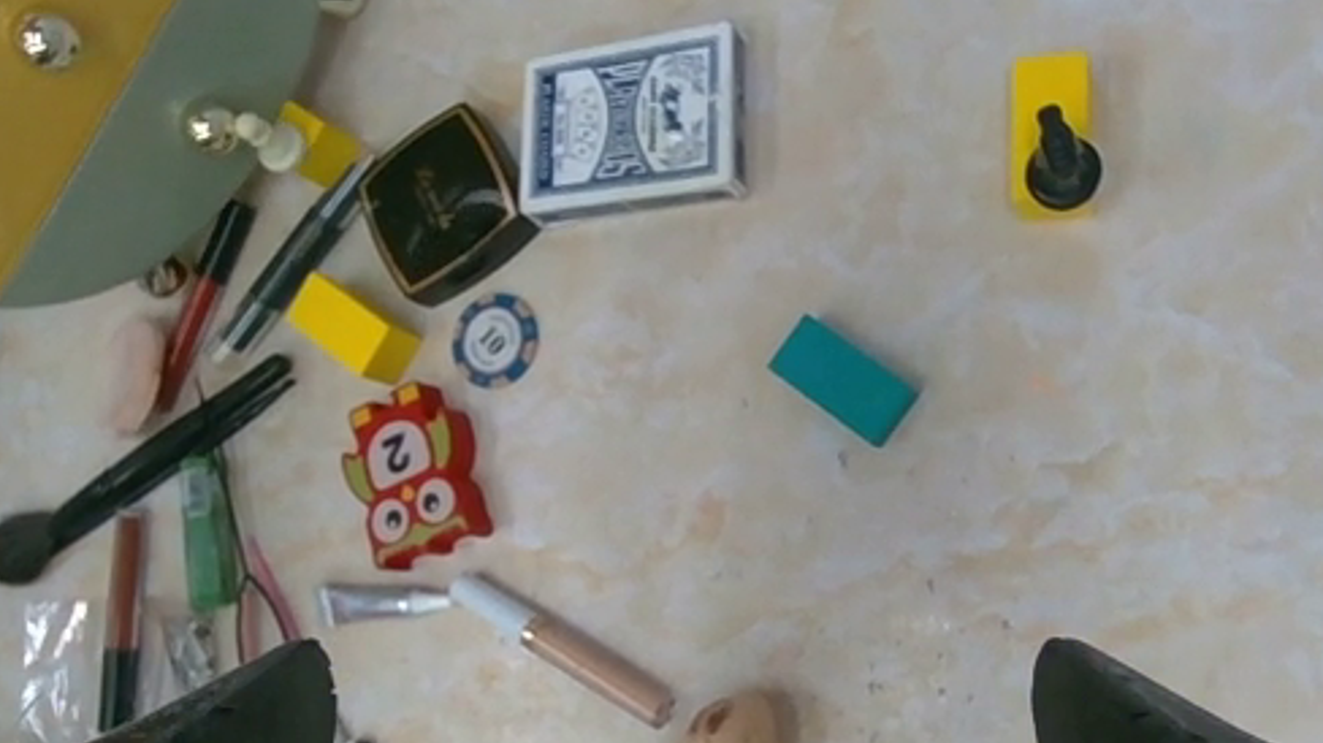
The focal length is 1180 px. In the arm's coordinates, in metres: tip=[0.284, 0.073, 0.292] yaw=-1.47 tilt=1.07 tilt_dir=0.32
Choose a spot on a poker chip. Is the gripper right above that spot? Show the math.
Poker chip: pixel (494, 348)
Where the gripper would land: (988, 675)
Offset right in the picture ≈ -0.195 m
Offset up in the picture ≈ 0.134 m
Picture right, in the arm's axes = (cos(yaw), sin(yaw)) = (cos(-1.47), sin(-1.47)) = (0.101, -0.995)
Picture up, in the arm's axes = (-sin(yaw), cos(yaw)) = (0.995, 0.101)
Move = offset right × picture right + offset up × picture up = -0.195 × (0.101, -0.995) + 0.134 × (0.995, 0.101) = (0.114, 0.208) m
New position = tip + move = (0.284, 0.073) + (0.114, 0.208) = (0.398, 0.281) m
Length of the move = √(0.114² + 0.208²) = 0.237 m
Lined up (within 0.02 m)? 0.237 ≥ 0.02, so no
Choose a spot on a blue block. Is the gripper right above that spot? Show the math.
Blue block: pixel (836, 375)
Where the gripper would land: (988, 675)
Offset right in the picture ≈ -0.049 m
Offset up in the picture ≈ 0.106 m
Picture right, in the arm's axes = (cos(yaw), sin(yaw)) = (cos(-1.47), sin(-1.47)) = (0.101, -0.995)
Picture up, in the arm's axes = (-sin(yaw), cos(yaw)) = (0.995, 0.101)
Move = offset right × picture right + offset up × picture up = -0.049 × (0.101, -0.995) + 0.106 × (0.995, 0.101) = (0.101, 0.059) m
New position = tip + move = (0.284, 0.073) + (0.101, 0.059) = (0.385, 0.132) m
Length of the move = √(0.101² + 0.059²) = 0.117 m
Lined up (within 0.02 m)? 0.117 ≥ 0.02, so no
